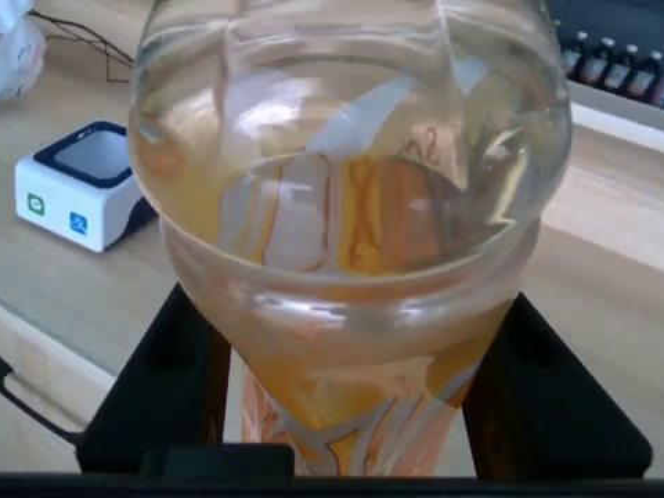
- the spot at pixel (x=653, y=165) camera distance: 53.8 centimetres
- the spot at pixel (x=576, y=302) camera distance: 49.8 centimetres
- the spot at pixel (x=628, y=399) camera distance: 40.8 centimetres
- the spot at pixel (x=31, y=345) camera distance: 31.8 centimetres
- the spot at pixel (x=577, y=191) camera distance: 58.7 centimetres
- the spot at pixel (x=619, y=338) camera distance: 47.0 centimetres
